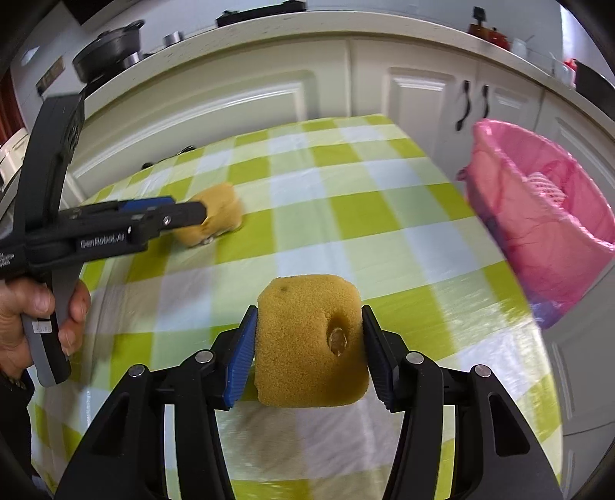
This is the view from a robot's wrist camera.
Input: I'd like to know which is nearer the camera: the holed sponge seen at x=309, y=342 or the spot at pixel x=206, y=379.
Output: the spot at pixel x=206, y=379
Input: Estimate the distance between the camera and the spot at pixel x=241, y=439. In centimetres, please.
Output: about 11.2 cm
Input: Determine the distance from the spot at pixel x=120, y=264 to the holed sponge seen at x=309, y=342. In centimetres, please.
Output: about 24.9 cm
